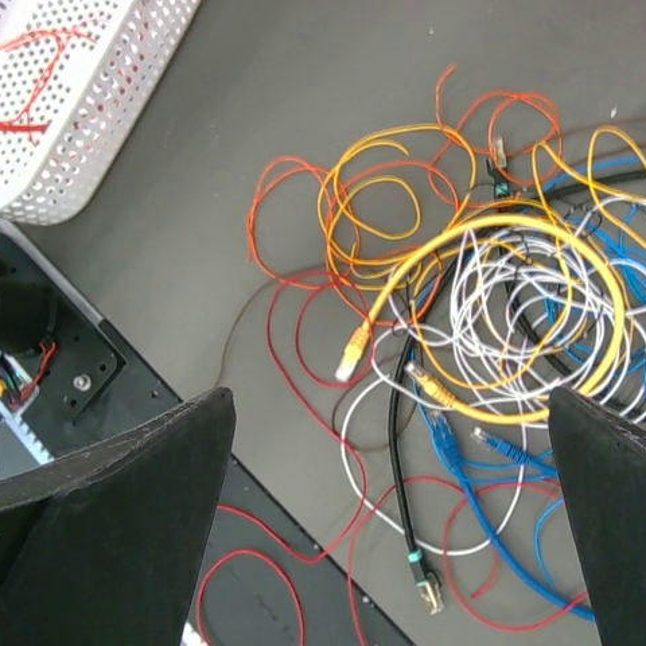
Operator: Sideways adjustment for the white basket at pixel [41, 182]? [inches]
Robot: 11.4 left
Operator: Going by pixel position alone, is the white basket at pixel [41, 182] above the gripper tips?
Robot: yes
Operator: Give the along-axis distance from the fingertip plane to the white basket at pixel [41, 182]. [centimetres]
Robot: 28.4
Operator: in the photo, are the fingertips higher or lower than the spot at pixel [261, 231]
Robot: lower
